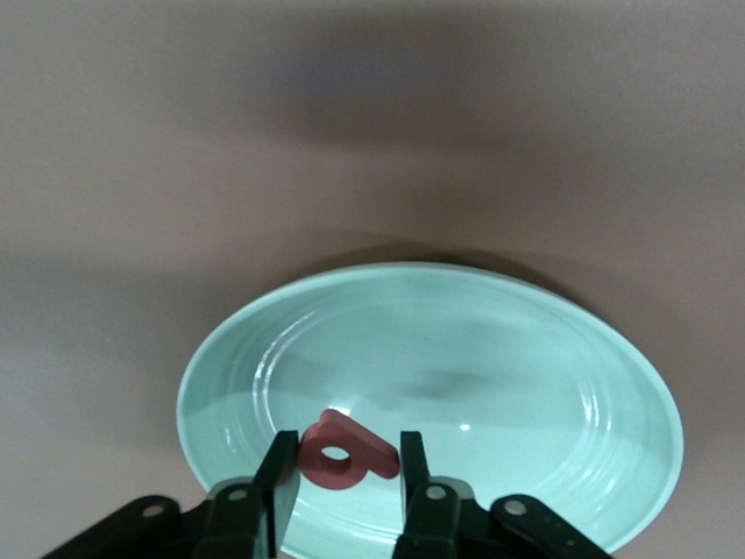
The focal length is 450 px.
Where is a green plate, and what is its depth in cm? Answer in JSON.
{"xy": [529, 398], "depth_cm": 18.6}
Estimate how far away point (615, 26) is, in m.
0.119
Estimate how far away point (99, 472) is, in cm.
25.9
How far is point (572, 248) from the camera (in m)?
0.154
